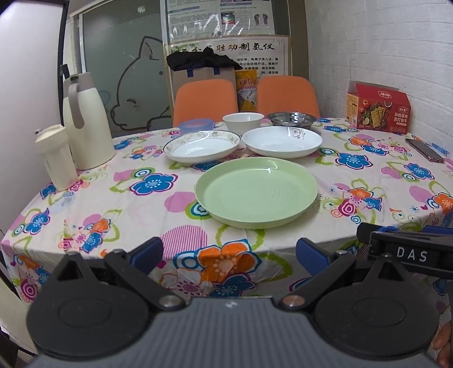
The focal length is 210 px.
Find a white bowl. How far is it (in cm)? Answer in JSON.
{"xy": [279, 142], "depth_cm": 51.5}
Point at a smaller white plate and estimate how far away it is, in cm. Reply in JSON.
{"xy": [205, 146], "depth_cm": 51.0}
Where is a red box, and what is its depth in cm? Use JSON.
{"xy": [373, 106], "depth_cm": 56.2}
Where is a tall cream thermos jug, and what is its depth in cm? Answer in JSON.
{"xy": [85, 120], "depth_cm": 41.8}
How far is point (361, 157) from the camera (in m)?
0.417
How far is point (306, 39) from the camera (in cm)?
128.5
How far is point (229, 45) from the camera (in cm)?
132.5
